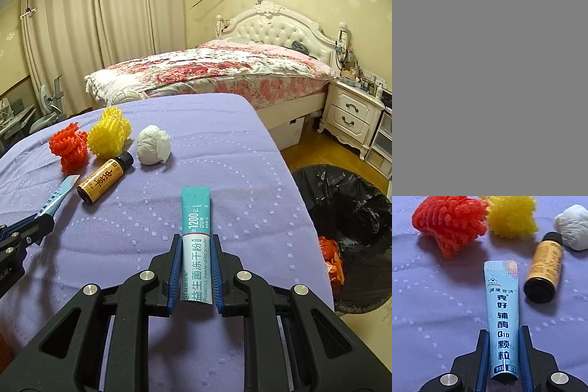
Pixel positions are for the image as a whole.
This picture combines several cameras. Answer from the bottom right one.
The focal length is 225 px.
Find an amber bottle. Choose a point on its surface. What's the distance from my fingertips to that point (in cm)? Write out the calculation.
Where the fingertips would meet: pixel (503, 339), depth ≈ 13.1 cm
Amber bottle: pixel (543, 269), depth ≈ 15.6 cm
Ahead = object depth − fingertip depth = 15.6 − 13.1 = 2.5 cm
Right of the fingertips ≈ 2.8 cm
Down from the fingertips ≈ -4.3 cm
Distance = √(ahead² + right² + down²) = √(2.5² + 2.8² + (-4.3)²) = 5.7 cm
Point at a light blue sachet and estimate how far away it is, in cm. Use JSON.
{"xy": [502, 313], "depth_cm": 12.6}
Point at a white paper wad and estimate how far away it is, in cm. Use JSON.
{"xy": [578, 227], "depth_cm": 19.5}
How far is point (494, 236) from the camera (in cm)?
21.1
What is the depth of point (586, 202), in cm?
28.5
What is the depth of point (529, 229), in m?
0.20
